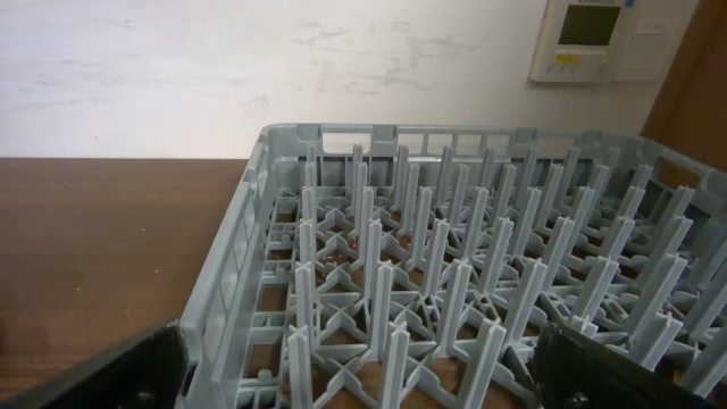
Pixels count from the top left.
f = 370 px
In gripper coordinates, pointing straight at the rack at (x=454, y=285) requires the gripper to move down.
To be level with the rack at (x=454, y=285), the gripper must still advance 14.0cm.
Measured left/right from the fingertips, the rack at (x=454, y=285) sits 6.6cm right.
